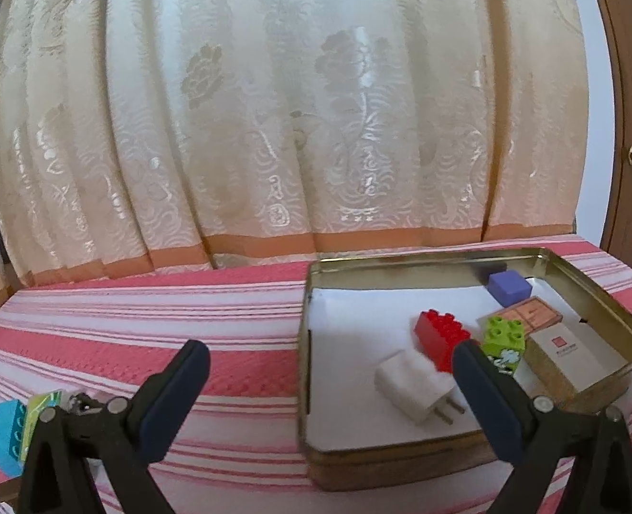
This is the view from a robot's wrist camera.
### Estimate the camera's range to pixel (434,45). A rough figure will do.
Approximately 294 mm

### Estimate the camera's range to pixel (306,220). A rough figure will do.
Approximately 388 mm

### Estimate the camera's range to pixel (468,311). A rough figure will do.
Approximately 262 mm

### Estimate the camera's range to pixel (157,221). A rough figure will do.
Approximately 356 mm

### Estimate the camera's range to pixel (340,228). A rough figure will do.
Approximately 402 mm

### Estimate the camera's range to pixel (444,294). A rough figure will do.
Approximately 291 mm

